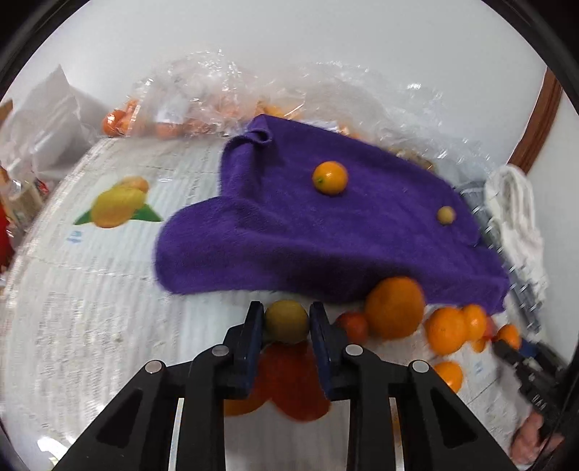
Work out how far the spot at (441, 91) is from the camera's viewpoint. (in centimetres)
~22.8cm
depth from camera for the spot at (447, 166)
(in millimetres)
~334mm
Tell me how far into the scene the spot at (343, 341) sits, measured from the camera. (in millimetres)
~80mm
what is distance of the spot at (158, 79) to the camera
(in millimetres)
~177mm
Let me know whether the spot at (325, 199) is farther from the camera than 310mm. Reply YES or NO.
NO
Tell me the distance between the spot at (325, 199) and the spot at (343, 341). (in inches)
~6.1in
